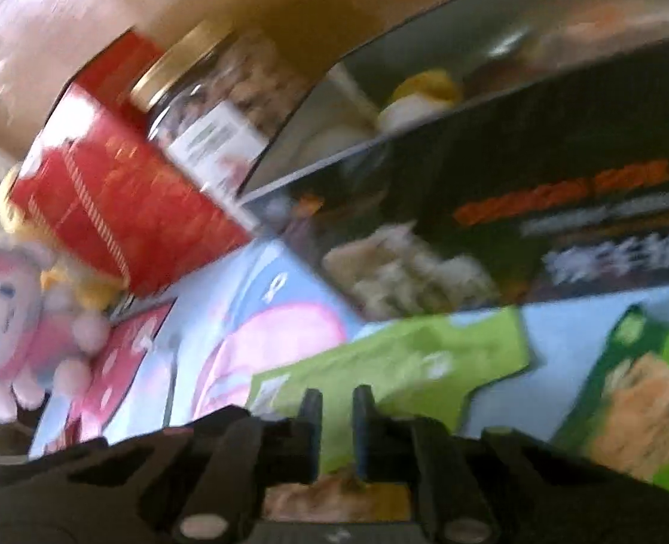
How much distance lies between the plush doll at <6, 323> and the point at <545, 263>, point to point? Reply in plain English.
Answer:
Best guess: 46.9 cm.
Work out how far the plush doll at <6, 323> is from the camera's viewpoint. Reply in plain English.
Answer:
36.5 cm from the camera.
Need depth of the point at <631, 351> from the camera. Reply in plain English.
Answer:
I'd say 9.9 cm.
I'd like to know the distance between the point at <656, 57> and the point at <442, 268>. Reply in plain English.
Answer:
10.3 cm or so.
Is the point at <659, 291> more in the foreground than the point at <442, 268>?
Answer:
yes
Find the distance between the point at <656, 57> and the camera. Reply in plain English.
Answer:
Maybe 7.1 cm.
Estimate the distance from the camera to the point at <136, 198>. Reply in plain English.
Answer:
Maybe 34.2 cm.
